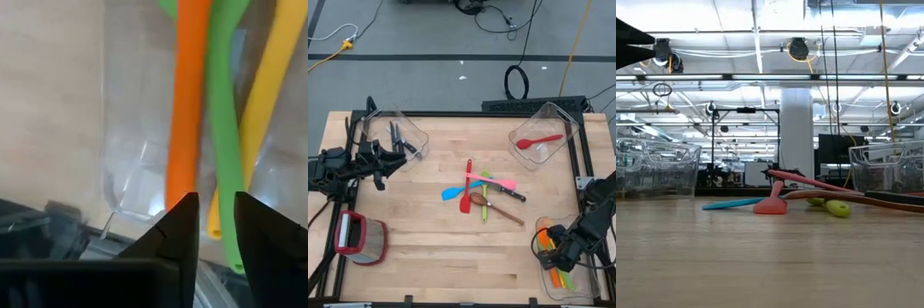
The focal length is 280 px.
**i need the depth for point column 206, row 161
In cm, please.**
~14.8 centimeters

**i need the depth for point column 49, row 134
In cm, please.**
~17.1 centimeters

**i need the depth for point column 139, row 17
In cm, please.**
~11.1 centimeters

**i need the depth for point column 214, row 121
In cm, please.**
~11.9 centimeters

**i need the depth for point column 220, row 237
In cm, please.**
~17.8 centimeters

**i need the depth for point column 281, row 53
In cm, please.**
~9.8 centimeters

**please estimate depth for point column 80, row 44
In cm, please.**
~12.8 centimeters

**Say how far point column 139, row 17 is from point column 206, row 161. In cm, please.**
~7.7 centimeters

